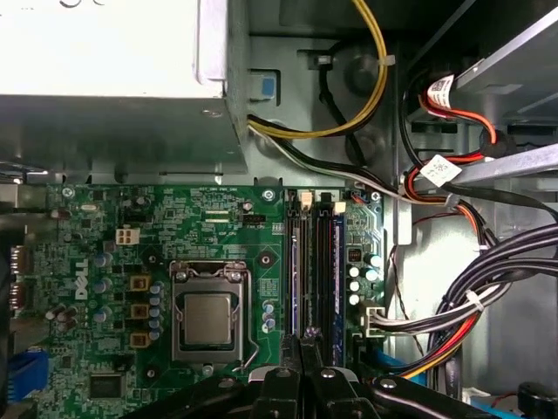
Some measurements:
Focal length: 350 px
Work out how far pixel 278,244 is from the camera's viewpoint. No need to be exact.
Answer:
23 cm
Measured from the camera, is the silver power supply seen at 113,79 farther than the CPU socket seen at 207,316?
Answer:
no
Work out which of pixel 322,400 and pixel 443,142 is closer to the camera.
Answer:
pixel 322,400
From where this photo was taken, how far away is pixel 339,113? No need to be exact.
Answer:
25 cm
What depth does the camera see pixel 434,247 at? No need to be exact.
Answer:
25 cm
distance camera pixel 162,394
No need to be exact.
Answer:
23 cm
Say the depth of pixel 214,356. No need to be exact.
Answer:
22 cm
